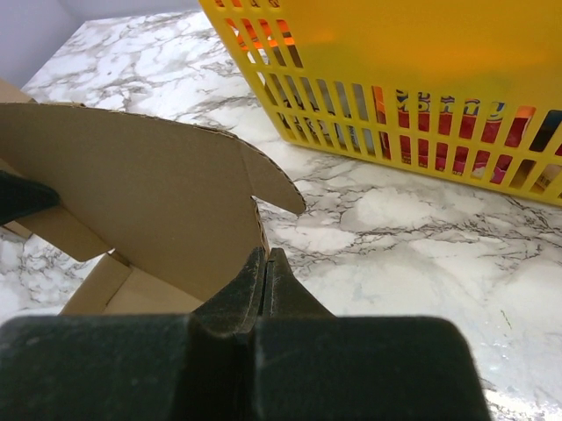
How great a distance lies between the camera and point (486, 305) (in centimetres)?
25.0

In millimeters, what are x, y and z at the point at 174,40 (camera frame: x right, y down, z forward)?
(-189, -298, 592)

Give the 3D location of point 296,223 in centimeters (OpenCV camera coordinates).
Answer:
(1.2, 1.0, 33.2)

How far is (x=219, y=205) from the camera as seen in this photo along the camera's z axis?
0.528 ft

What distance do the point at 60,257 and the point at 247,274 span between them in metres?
0.38

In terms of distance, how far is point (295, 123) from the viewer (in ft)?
1.10

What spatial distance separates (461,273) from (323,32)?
204 mm

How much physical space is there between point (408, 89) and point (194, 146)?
161 mm

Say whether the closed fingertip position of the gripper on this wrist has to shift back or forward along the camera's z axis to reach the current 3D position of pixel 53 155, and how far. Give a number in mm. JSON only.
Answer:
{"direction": "forward", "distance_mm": 47}

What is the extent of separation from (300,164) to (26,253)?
1.134 ft

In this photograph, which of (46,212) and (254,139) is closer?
(46,212)

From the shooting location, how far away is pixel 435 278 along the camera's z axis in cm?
27.0

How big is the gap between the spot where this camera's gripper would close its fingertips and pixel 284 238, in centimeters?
17.7

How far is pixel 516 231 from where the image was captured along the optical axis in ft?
0.89

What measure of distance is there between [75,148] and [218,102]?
12.07 inches

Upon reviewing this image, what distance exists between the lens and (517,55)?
0.18 meters

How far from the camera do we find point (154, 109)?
19.58 inches

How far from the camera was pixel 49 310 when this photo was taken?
0.36 metres

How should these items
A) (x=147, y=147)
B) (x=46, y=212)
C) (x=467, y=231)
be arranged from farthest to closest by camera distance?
(x=467, y=231), (x=46, y=212), (x=147, y=147)

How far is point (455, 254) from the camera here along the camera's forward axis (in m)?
0.28

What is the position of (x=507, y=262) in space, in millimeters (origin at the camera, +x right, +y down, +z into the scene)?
(172, 39, 262)

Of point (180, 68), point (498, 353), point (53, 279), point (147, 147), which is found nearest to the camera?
point (147, 147)

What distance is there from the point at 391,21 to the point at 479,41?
48 mm

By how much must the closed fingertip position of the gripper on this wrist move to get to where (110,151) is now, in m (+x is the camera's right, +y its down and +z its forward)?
(-0.079, -0.050, 0.019)

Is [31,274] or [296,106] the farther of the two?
[31,274]

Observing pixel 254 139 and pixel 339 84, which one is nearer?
pixel 339 84

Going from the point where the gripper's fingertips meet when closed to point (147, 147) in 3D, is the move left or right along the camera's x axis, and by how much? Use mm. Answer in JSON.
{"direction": "left", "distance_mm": 54}
